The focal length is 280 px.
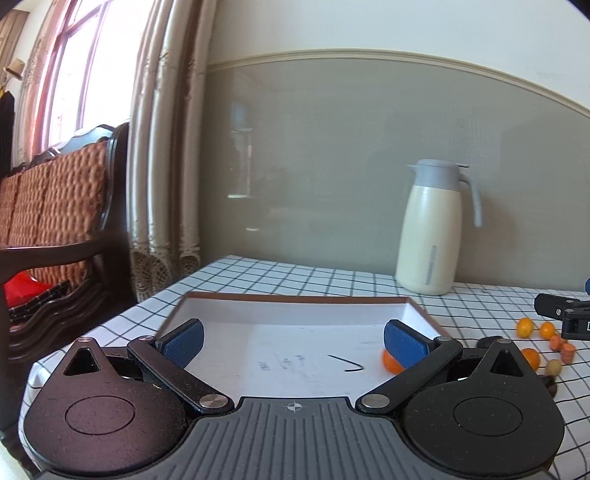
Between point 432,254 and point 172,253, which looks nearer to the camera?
point 432,254

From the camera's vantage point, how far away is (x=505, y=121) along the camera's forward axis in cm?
48.8

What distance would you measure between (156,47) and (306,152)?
0.528 metres

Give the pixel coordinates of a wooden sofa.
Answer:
(55, 207)

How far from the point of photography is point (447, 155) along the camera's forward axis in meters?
0.558

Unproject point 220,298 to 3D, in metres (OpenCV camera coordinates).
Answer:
(-0.103, 0.061, 0.372)

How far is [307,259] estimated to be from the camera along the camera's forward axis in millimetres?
702

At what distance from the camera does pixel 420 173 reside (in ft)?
1.626

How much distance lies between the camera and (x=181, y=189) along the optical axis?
65.1 centimetres

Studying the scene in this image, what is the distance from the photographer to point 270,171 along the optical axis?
0.680 m

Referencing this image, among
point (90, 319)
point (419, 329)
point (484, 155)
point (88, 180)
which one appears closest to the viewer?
point (419, 329)

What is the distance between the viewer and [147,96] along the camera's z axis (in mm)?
552

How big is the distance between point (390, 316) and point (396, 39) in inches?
26.65

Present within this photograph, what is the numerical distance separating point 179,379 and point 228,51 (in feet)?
2.848

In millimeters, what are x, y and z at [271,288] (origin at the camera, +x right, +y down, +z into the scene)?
(-45, 64, 527)

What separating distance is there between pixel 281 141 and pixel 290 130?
1.38 inches

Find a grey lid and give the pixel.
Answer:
[437,175]

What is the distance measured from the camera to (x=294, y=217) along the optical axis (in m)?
0.689

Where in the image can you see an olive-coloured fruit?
(553, 366)

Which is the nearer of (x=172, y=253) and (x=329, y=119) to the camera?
(x=329, y=119)

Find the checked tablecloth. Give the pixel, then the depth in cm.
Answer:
(332, 281), 58.0 cm
